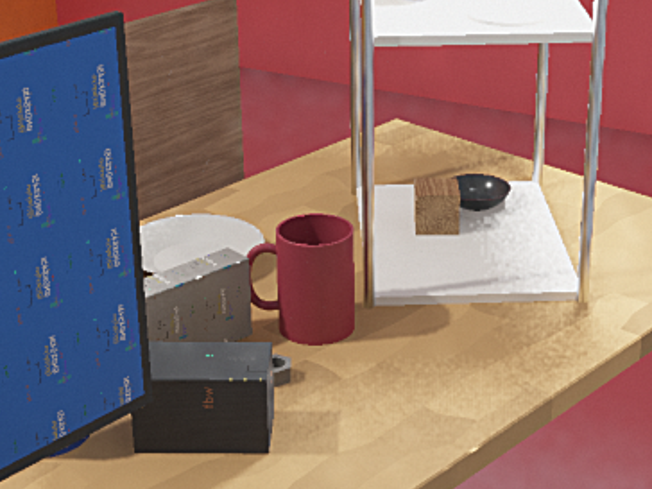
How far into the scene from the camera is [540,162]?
70.28 inches

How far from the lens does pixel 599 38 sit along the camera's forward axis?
139.7cm

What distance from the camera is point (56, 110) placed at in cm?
99.7

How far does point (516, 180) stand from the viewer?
1.836 metres

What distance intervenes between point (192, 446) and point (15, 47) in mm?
459

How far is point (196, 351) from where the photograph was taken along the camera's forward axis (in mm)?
1290

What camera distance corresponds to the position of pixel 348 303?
1.452m

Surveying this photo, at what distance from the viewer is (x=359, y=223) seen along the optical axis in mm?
1723

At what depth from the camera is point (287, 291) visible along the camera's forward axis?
143.9 cm

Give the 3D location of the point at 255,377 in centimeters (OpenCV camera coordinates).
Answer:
(-6.2, 11.7, 124.8)

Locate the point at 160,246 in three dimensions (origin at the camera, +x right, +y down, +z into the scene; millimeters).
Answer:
(-194, 2, 1657)

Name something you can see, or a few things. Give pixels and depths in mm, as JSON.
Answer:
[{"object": "plate", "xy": [194, 239], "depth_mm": 1675}, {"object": "mug", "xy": [312, 278], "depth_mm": 1420}, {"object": "block", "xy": [436, 206], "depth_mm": 1646}]
